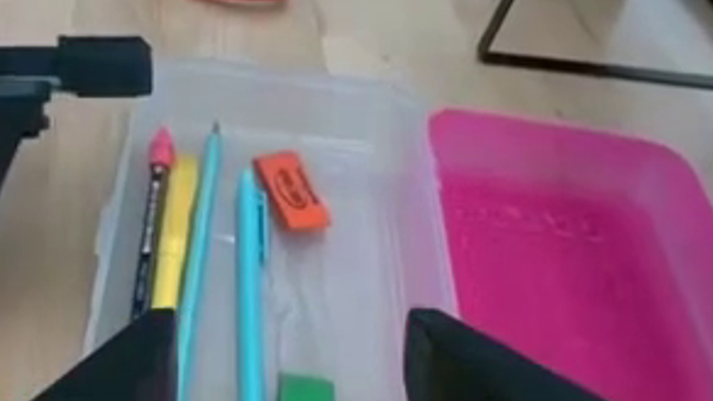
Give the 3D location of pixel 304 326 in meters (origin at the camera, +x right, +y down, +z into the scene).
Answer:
(-0.023, 0.051, 0.324)

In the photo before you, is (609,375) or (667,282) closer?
(609,375)

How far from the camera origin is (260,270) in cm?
32.7

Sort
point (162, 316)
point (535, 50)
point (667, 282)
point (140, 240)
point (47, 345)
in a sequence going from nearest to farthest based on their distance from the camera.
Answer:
point (162, 316) → point (47, 345) → point (140, 240) → point (667, 282) → point (535, 50)

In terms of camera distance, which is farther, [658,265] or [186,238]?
[658,265]

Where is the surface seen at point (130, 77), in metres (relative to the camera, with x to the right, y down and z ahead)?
(-0.079, -0.043, 0.267)

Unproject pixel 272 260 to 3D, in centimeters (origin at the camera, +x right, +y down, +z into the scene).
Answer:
(-3.8, 2.6, 34.2)

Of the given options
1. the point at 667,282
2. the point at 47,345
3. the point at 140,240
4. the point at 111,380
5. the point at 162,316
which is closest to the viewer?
the point at 111,380

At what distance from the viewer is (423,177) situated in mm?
351

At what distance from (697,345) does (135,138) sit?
0.266 metres

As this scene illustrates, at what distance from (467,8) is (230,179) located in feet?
0.779

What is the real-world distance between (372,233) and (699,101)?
264mm

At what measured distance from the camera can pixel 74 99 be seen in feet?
1.229

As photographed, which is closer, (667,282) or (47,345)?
(47,345)

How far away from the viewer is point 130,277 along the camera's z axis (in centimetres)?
31.2

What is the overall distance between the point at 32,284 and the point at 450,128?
21.2cm

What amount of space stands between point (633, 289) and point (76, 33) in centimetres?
30.6

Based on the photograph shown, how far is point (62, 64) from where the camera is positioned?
0.851ft

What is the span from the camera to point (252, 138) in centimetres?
38.6

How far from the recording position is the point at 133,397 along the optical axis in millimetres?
74

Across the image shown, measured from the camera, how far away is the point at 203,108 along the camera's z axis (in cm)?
37.6

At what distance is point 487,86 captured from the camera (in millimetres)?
476

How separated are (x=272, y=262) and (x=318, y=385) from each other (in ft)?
0.213
